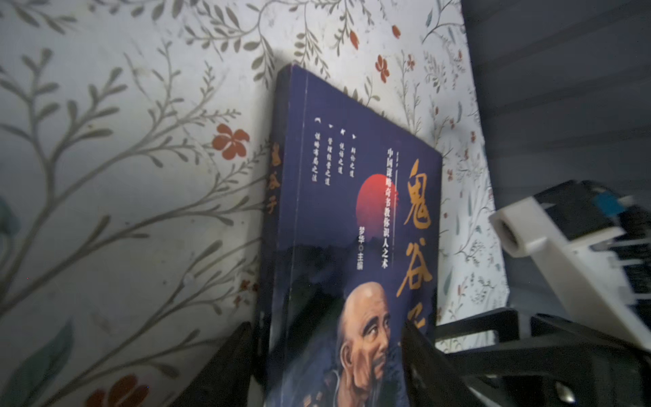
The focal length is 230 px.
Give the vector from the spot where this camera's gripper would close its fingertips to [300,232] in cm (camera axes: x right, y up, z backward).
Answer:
(-1.0, 3.9, 0.0)

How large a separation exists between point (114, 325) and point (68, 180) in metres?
0.042

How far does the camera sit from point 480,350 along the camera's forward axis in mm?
118

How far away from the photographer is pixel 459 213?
25.9cm

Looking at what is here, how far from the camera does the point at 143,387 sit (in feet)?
0.244

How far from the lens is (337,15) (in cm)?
13.6

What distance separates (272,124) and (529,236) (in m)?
0.162

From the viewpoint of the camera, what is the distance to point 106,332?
0.069 metres

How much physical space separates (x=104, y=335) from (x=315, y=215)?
0.253 feet

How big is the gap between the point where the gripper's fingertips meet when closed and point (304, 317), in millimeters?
10

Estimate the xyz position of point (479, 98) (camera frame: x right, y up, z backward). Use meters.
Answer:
(0.218, 0.139, -0.322)

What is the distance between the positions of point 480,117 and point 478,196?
11.3 centimetres

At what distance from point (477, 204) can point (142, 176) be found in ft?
1.126

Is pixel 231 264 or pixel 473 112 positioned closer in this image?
pixel 231 264

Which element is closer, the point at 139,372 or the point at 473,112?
the point at 139,372

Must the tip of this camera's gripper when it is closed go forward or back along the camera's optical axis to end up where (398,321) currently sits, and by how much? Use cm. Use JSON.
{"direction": "forward", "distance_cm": 4.3}

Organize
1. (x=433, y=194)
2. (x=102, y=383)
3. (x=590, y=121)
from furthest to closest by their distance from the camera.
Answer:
1. (x=590, y=121)
2. (x=433, y=194)
3. (x=102, y=383)

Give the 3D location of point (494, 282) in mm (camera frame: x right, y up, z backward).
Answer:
(256, -112, -345)

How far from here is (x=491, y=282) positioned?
0.335 m

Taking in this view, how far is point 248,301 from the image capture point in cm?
9.8

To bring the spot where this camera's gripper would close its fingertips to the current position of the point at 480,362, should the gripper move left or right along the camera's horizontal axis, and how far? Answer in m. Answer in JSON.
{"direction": "right", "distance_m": 0.079}

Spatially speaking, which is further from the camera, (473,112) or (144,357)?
(473,112)

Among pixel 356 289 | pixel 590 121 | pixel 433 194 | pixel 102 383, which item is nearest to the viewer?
pixel 102 383

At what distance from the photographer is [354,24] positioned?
146mm

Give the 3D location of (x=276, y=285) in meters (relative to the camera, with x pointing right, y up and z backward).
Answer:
(-0.019, -0.030, -0.089)

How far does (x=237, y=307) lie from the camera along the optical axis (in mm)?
95

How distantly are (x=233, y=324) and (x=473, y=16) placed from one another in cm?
40.4
